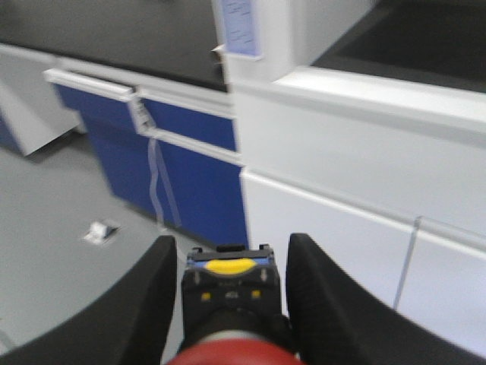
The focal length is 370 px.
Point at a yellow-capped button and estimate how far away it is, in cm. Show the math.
Pixel: (240, 265)
Edges: (205, 267), (255, 265)
Apparent span = √((255 − 205)² + (267 − 265)²) = 50 px
True span ≈ 1.5 cm
Distance from the camera = focal length × true span ÷ apparent span = 370 × 1.5 ÷ 50 = 11.1 cm
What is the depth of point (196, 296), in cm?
10.5
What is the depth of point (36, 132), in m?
2.040
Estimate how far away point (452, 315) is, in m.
0.716
